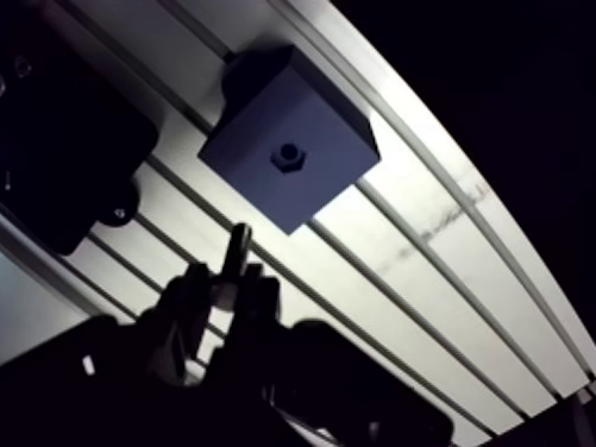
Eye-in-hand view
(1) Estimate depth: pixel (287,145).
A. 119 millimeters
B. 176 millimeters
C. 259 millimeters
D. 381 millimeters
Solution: C.
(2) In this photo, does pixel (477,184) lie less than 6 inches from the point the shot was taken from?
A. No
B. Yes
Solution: A.
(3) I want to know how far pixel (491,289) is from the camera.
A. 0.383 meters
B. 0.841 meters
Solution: A.
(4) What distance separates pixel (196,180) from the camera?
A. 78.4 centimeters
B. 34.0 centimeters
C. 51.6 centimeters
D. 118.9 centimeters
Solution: B.
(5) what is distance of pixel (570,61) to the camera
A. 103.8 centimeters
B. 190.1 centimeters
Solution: A.
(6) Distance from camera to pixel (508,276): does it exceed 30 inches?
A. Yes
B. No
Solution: B.
